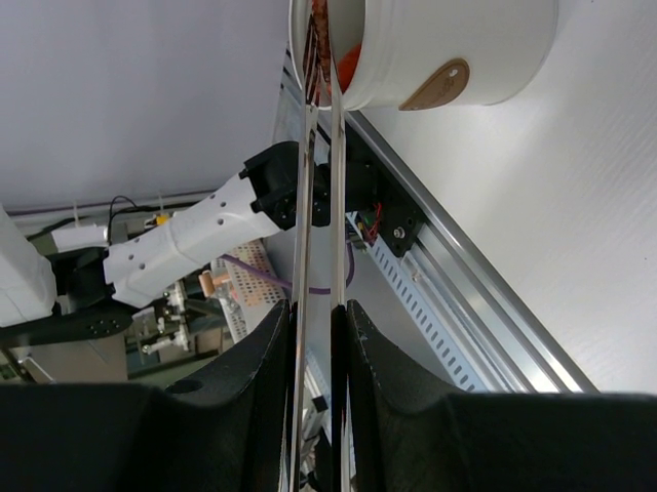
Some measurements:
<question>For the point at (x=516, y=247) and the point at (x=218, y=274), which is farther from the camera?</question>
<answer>The point at (x=218, y=274) is the farther one.</answer>
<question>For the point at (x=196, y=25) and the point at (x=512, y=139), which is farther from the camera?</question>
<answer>The point at (x=196, y=25) is the farther one.</answer>
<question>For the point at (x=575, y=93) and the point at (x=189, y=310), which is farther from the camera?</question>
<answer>The point at (x=189, y=310) is the farther one.</answer>
